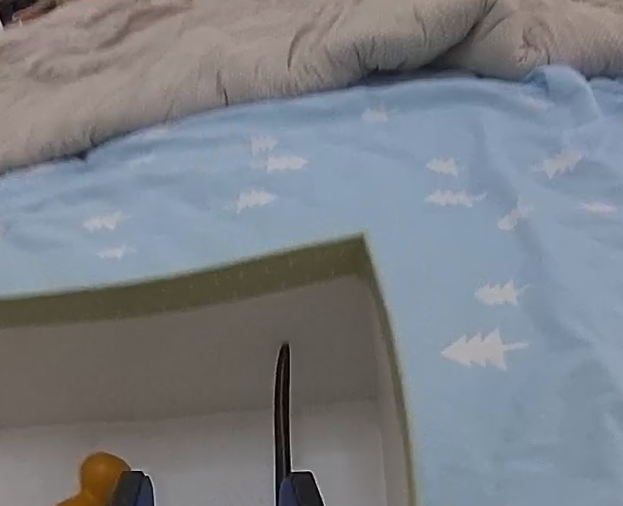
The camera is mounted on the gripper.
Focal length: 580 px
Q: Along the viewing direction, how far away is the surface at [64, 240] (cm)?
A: Approximately 47.2 cm.
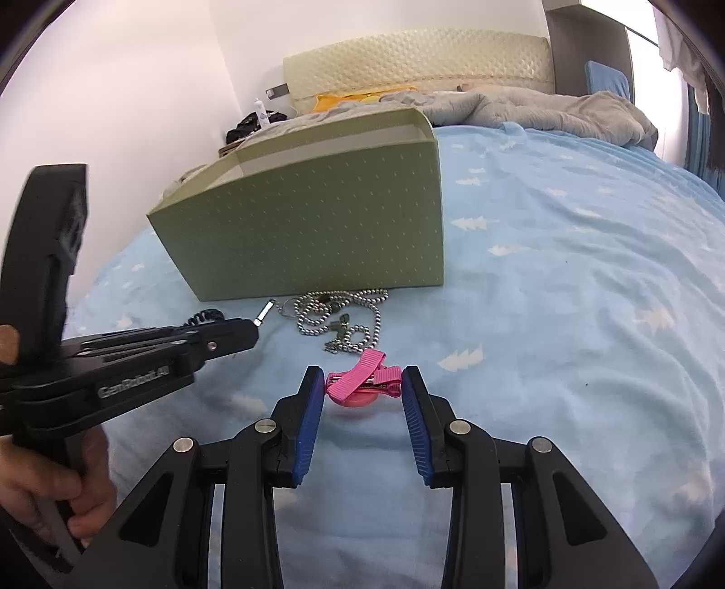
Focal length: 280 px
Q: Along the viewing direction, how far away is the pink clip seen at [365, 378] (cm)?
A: Approximately 12.2 cm.
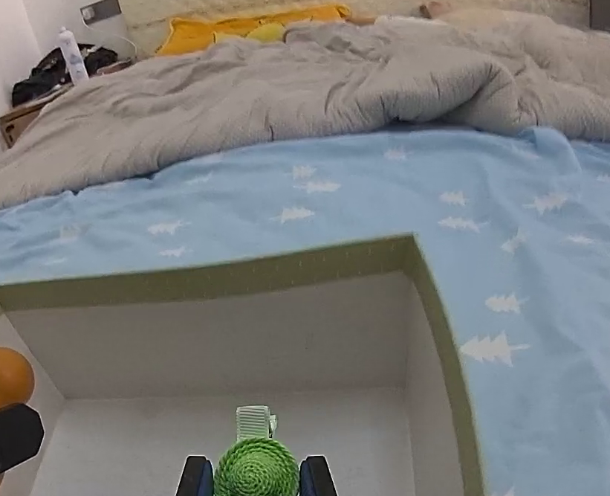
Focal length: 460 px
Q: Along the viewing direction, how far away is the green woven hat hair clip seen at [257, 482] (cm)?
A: Approximately 10.7 cm.
